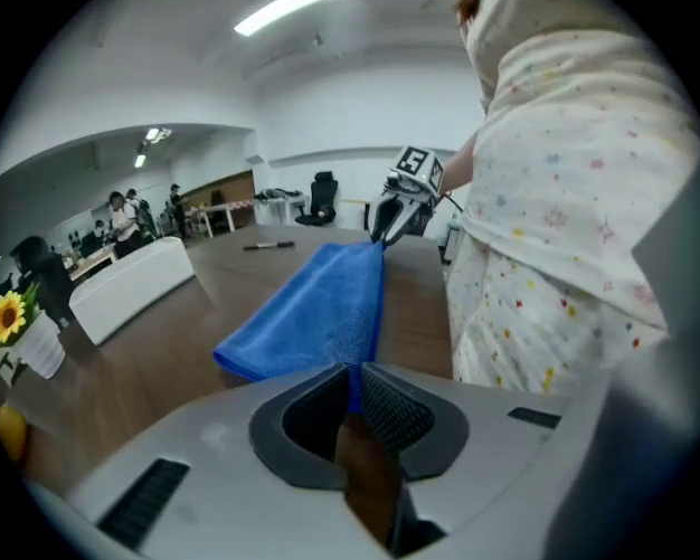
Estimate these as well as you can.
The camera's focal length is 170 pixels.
What's the difference between how far the spot at (x=232, y=214) is and how far the spot at (x=331, y=352) is from the camera? Measure in inches.
Answer:
around 130.0 inches
between the spot at (x=213, y=193) and the spot at (x=242, y=352) which is further from camera
Answer:
the spot at (x=213, y=193)
At what distance from the camera does the spot at (x=313, y=269) appear? Measure in inches.
Answer:
around 10.6 inches
Please determine how far apart the spot at (x=331, y=352) and the spot at (x=301, y=322) are. Measure in inches.
Answer:
around 1.8 inches
The spot at (x=348, y=303) is how far from the spot at (x=213, y=193)? Measure in inches.
Answer:
around 204.5 inches
